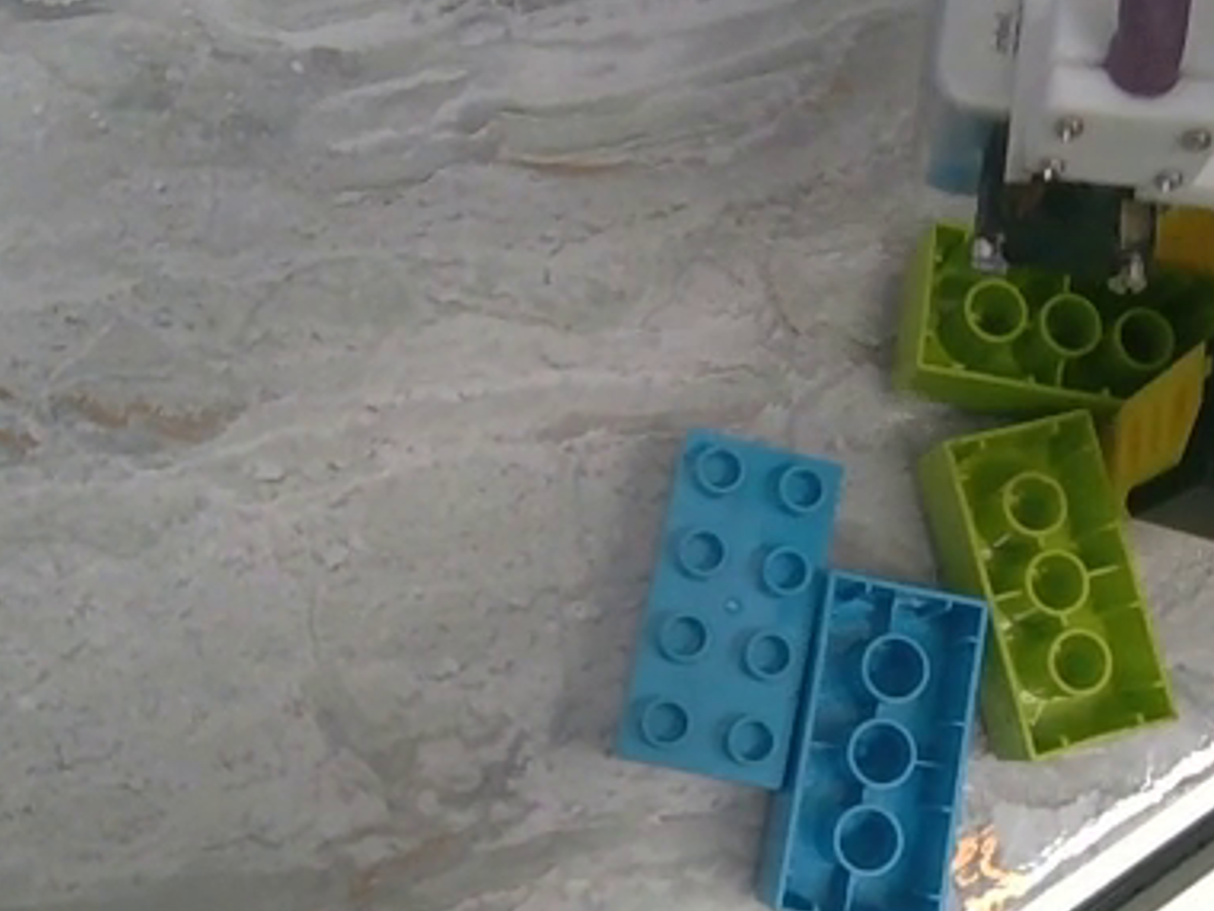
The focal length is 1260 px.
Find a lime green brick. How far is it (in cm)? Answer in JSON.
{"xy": [1020, 506], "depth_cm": 25.3}
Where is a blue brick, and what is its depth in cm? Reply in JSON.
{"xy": [729, 618], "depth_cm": 23.5}
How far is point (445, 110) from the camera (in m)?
0.262
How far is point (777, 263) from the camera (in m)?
0.268
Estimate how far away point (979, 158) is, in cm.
16.1
